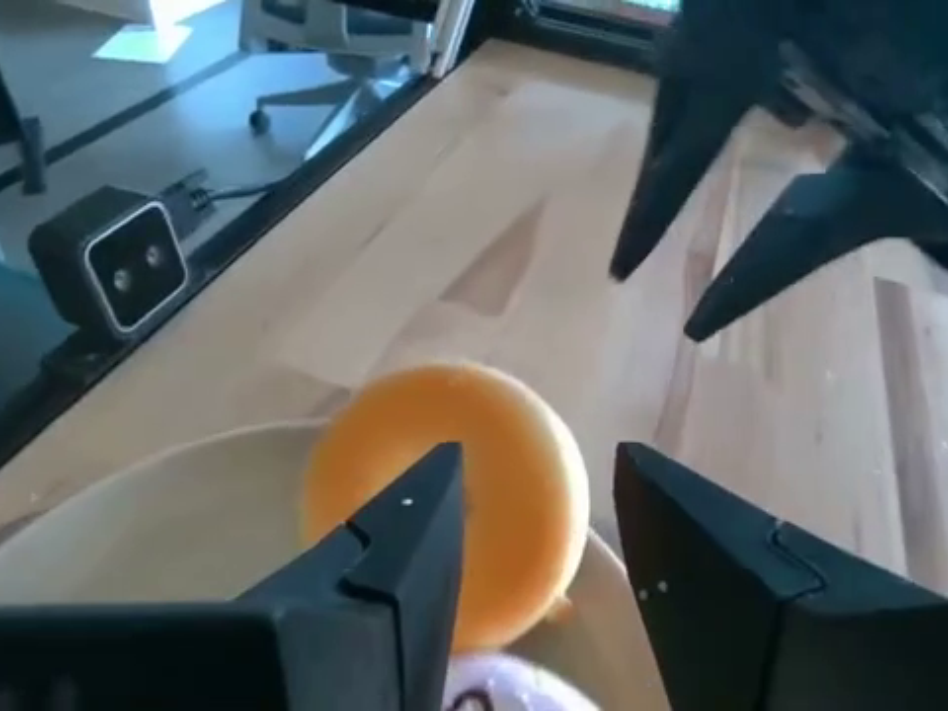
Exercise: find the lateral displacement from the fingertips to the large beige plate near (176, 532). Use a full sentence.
The lateral shift required before the jaws line up with the large beige plate is 10.6 centimeters left.

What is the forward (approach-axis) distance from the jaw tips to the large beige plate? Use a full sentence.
The approach depth from the fingertips to the large beige plate is about 6.5 centimeters.

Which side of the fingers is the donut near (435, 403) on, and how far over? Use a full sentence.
The left/right gap between the gripper fingers and the donut near (435, 403) measures 2.6 centimeters left.

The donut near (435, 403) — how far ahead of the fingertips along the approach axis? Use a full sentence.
In the pointing direction, the distance still to close between the jaws and the donut near (435, 403) is 6.8 centimeters.

